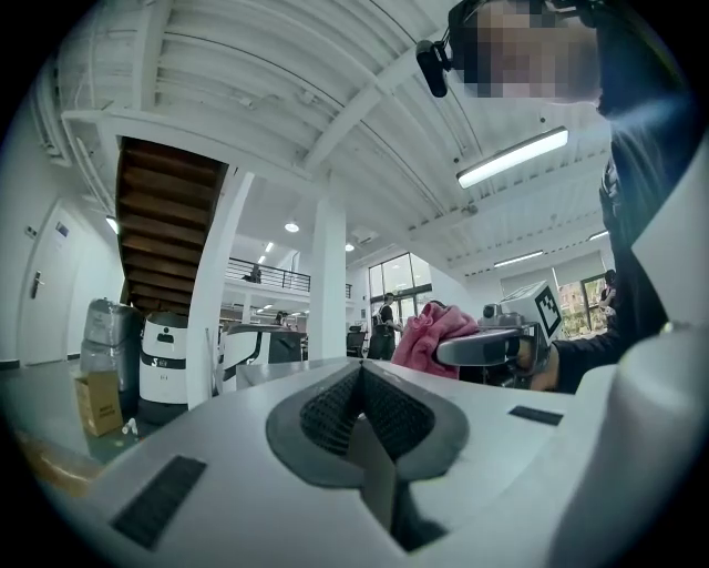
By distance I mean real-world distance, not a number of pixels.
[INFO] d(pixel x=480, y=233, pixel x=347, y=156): 279 cm
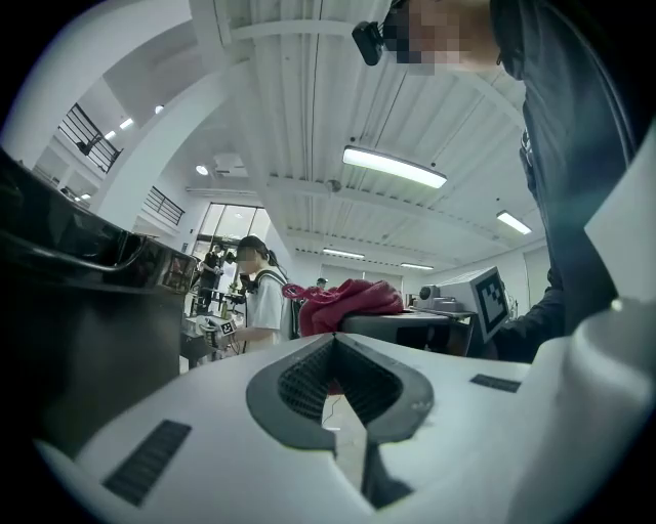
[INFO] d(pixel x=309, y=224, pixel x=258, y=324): 323 cm
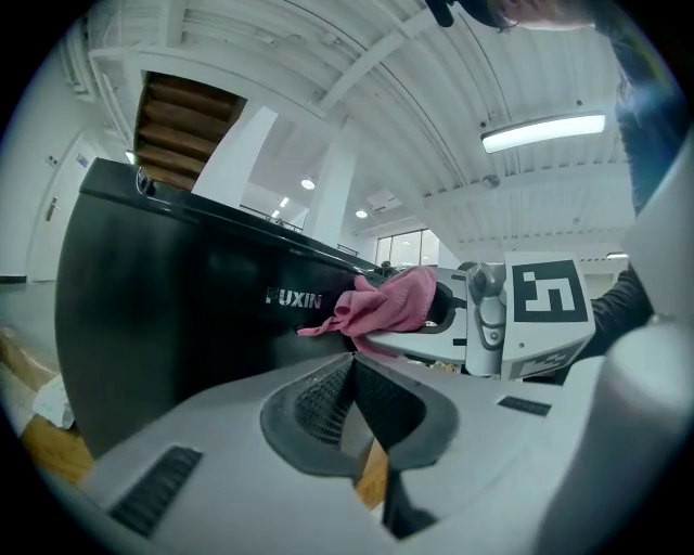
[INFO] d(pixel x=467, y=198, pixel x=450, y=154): 69 cm
